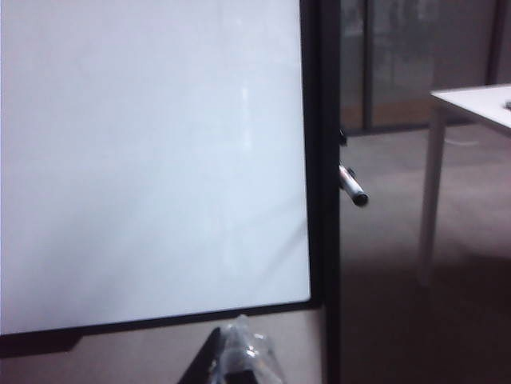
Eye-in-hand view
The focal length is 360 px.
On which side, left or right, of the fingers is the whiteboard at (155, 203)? left
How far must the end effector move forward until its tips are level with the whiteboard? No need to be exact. approx. 11 in
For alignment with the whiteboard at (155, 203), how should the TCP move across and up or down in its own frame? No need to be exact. left by 5 in; down by 6 in
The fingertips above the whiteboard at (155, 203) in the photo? no
